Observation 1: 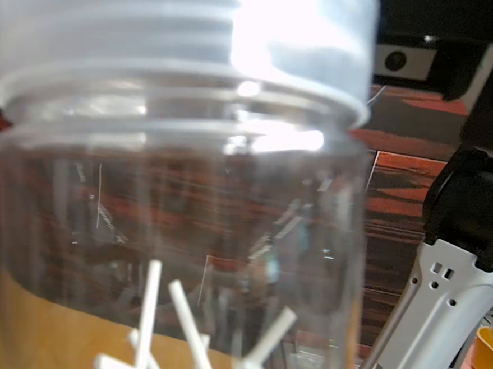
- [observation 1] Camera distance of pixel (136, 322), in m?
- Roughly 0.062 metres.
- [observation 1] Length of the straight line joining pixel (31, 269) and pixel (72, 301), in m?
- Roughly 0.010 metres.
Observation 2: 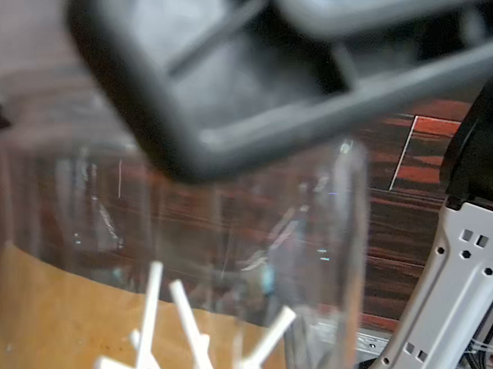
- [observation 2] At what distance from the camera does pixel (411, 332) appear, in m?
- Roughly 0.369 metres.
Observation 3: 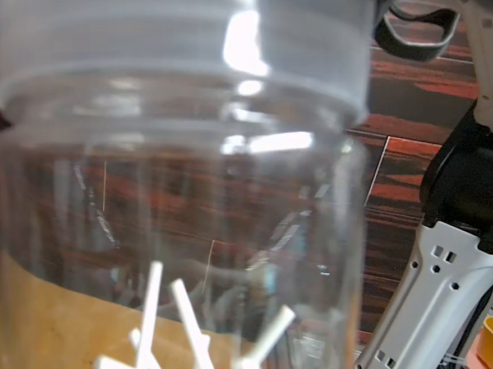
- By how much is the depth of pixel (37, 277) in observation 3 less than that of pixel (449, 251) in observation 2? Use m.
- 0.304 metres.
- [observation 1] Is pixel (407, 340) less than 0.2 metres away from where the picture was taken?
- No.
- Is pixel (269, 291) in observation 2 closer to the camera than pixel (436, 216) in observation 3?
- Yes.
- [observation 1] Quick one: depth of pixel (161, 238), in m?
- Roughly 0.063 metres.
